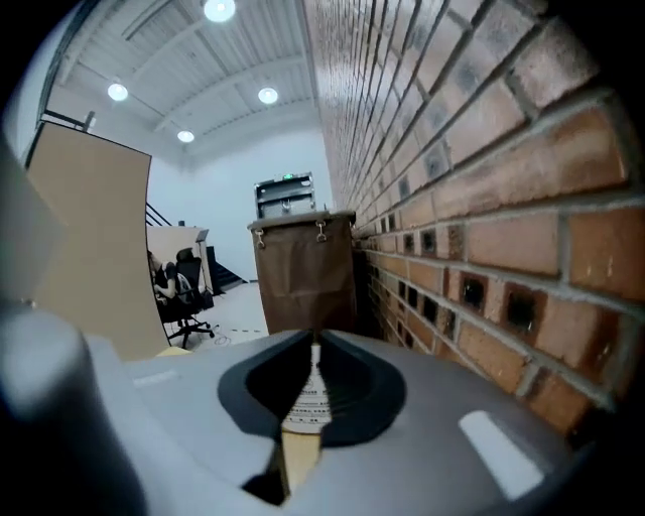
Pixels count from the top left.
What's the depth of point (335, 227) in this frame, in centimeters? roughly 50.5 cm
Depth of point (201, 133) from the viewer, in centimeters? roughly 378.4 cm
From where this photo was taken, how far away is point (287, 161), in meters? roughly 4.139 m
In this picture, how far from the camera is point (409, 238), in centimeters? roughly 30.4 cm
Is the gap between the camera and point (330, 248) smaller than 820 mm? yes
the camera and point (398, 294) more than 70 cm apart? no
